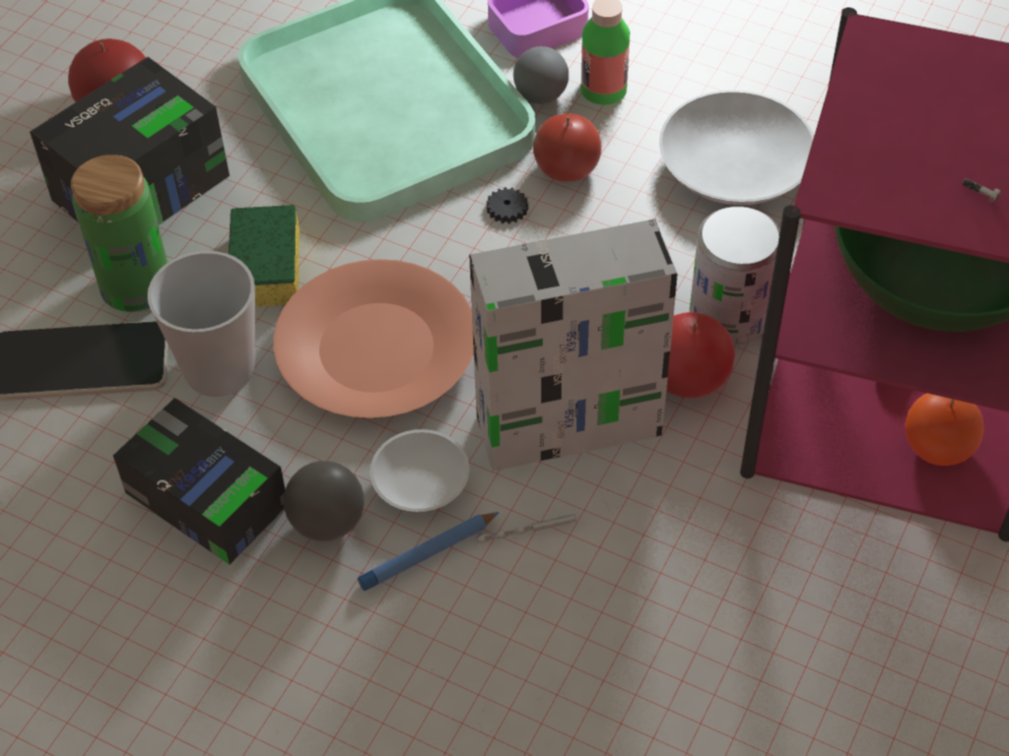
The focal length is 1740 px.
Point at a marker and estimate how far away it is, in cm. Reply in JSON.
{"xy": [425, 550], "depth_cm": 143.5}
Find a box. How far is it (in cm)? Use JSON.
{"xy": [201, 479], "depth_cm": 142.5}
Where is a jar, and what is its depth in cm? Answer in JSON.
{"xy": [118, 229], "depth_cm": 151.7}
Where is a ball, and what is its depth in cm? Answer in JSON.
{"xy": [323, 501], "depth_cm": 140.8}
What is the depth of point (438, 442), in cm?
150.0
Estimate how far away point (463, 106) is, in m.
1.77
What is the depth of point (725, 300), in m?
1.53
